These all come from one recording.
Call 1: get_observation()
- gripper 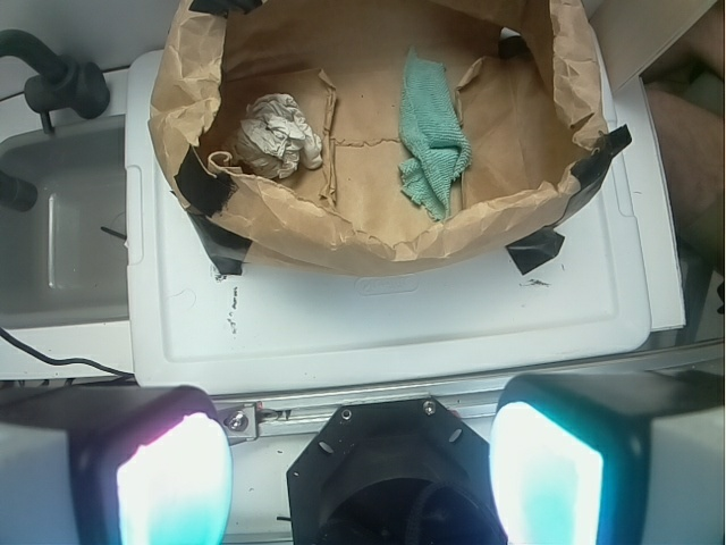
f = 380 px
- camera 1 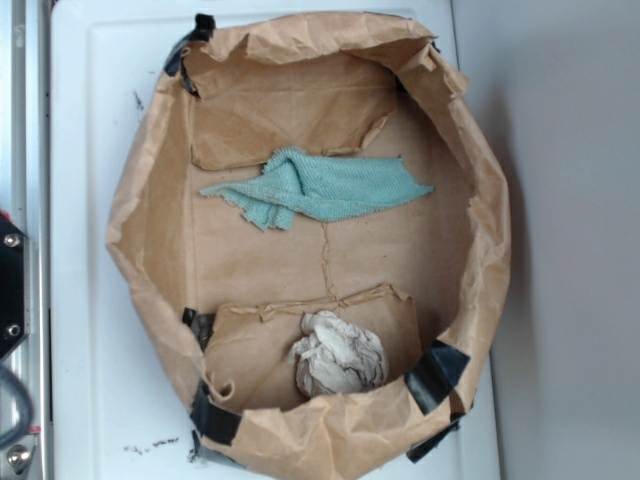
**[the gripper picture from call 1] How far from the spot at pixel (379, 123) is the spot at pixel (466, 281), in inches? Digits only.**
5.7

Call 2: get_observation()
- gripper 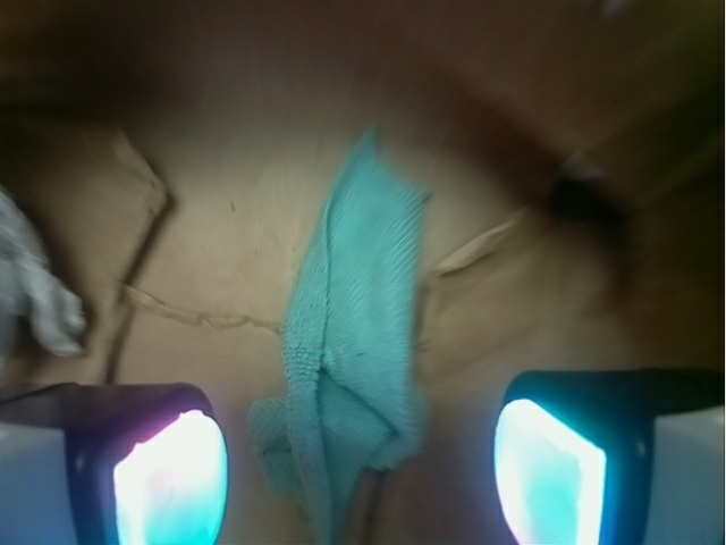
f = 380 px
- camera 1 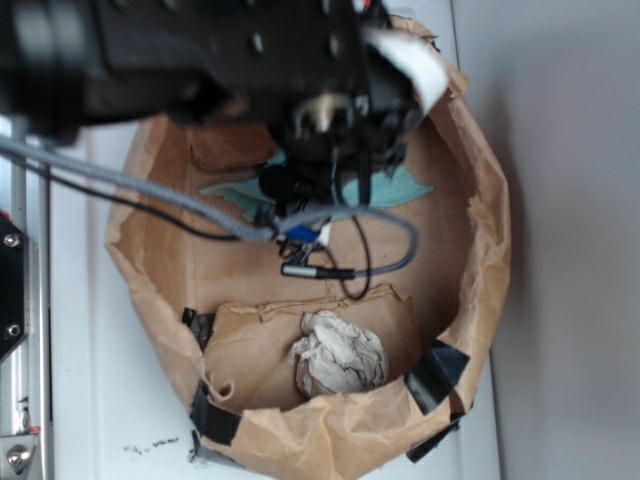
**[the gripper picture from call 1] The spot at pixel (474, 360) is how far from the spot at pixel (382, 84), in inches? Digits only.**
9.2

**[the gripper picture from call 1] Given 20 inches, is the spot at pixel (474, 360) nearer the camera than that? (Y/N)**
Y.

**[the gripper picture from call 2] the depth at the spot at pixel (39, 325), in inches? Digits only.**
4.3

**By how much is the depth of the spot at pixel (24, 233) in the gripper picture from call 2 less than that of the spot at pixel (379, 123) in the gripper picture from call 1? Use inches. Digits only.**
7.6

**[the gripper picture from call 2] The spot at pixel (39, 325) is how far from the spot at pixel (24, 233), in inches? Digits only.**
1.1

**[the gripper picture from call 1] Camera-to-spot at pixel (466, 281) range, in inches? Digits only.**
11.8

